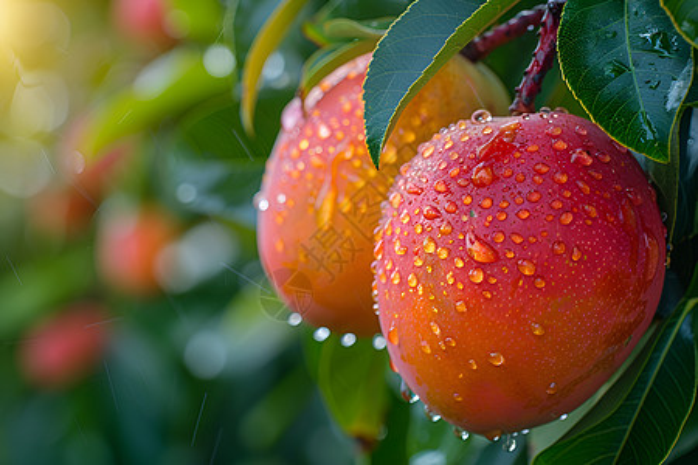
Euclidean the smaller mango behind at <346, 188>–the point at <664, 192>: 100 millimetres
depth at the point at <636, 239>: 358 millimetres
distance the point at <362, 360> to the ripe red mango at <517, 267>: 199 millimetres
